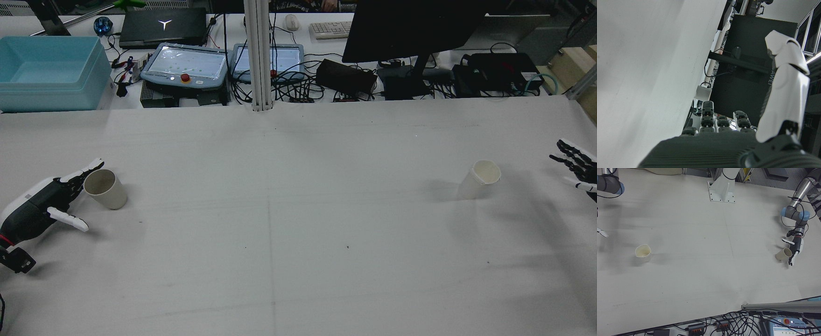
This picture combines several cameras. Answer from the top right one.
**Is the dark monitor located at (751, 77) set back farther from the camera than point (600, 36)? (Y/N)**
Y

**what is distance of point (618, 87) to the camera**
about 20.5 centimetres

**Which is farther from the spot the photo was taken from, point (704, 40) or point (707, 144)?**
point (704, 40)

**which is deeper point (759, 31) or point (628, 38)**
point (759, 31)

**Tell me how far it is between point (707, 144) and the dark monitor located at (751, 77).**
about 72.8 centimetres

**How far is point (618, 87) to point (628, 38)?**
about 6.2 centimetres

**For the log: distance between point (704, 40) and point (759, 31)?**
about 41.3 centimetres

